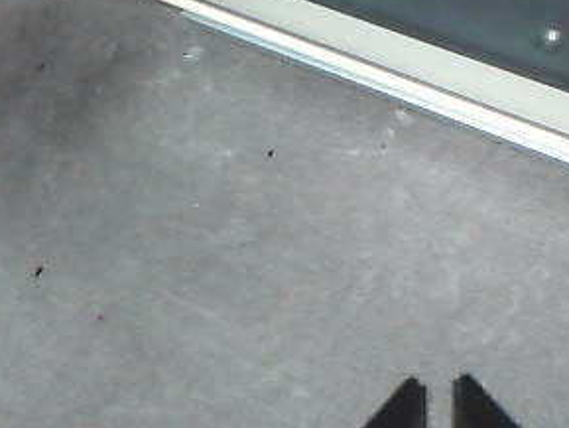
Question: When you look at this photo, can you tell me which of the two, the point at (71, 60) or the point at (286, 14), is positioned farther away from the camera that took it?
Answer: the point at (71, 60)

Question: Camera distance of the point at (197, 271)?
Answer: approx. 0.432m

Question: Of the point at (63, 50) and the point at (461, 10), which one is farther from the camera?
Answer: the point at (63, 50)

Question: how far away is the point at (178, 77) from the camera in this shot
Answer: approx. 0.488m

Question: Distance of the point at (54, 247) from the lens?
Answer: approx. 0.459m

